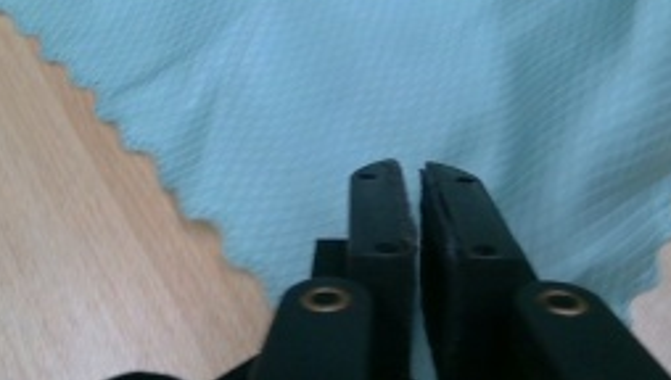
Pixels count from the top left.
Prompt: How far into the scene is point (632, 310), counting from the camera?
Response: 0.110 meters

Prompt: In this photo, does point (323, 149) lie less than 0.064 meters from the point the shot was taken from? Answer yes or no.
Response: no

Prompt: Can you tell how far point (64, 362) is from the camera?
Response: 0.116 meters

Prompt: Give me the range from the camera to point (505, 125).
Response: 0.121 meters

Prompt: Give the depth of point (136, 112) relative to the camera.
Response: 0.144 meters

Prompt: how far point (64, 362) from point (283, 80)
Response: 0.079 meters

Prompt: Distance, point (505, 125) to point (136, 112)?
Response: 0.089 meters

